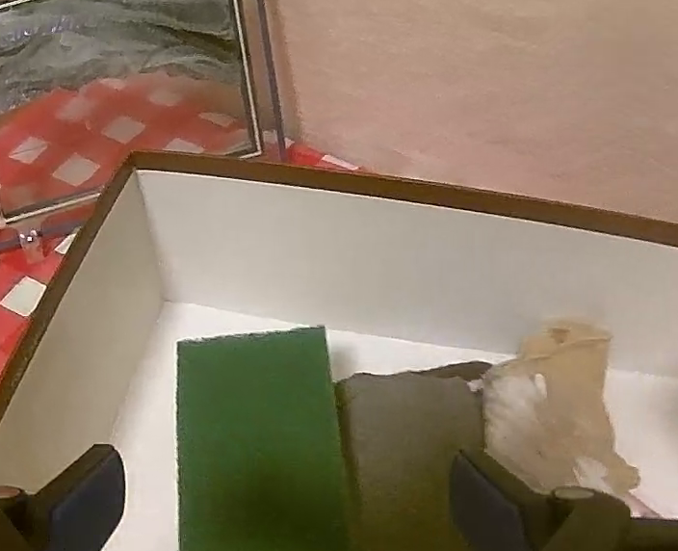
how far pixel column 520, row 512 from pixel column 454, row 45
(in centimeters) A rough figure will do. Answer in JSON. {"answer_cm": 37}
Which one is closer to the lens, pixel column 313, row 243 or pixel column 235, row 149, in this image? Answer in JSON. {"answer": "pixel column 313, row 243"}
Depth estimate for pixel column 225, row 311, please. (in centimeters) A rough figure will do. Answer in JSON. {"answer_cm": 42}
